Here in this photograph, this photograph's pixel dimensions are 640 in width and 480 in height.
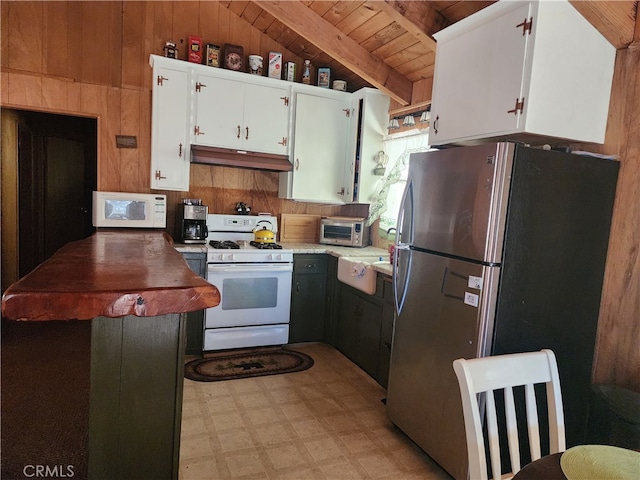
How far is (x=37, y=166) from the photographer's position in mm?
4676

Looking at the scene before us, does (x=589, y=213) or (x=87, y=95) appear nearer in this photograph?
(x=589, y=213)

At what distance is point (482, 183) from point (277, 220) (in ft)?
8.29

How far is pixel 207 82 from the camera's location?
11.3 ft

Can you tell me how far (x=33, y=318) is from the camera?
1.03 metres

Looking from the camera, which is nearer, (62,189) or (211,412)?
(211,412)

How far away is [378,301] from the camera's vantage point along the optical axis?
9.87 ft

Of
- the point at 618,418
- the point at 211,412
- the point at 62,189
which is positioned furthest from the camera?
the point at 62,189

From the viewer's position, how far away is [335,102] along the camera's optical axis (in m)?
3.86

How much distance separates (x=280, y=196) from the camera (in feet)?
13.2

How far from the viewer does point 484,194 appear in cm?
183

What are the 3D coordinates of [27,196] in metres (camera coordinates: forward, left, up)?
(4.59, 3.24, 0.48)

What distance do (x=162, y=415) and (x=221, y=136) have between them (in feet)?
8.44

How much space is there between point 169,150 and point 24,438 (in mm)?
2166

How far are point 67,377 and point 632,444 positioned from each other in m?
3.34

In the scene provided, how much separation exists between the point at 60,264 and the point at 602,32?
2543mm

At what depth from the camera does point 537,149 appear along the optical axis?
180 cm

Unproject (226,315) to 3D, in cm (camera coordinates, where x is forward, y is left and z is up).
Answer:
(337, 76, -61)

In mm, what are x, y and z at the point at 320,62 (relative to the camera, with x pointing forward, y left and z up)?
(4023, -5, 1721)

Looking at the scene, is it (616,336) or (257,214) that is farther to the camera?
(257,214)

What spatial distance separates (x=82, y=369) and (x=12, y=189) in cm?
252

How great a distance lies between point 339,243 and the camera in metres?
3.94

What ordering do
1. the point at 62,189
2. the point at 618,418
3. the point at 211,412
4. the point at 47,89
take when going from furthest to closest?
the point at 62,189 → the point at 47,89 → the point at 211,412 → the point at 618,418
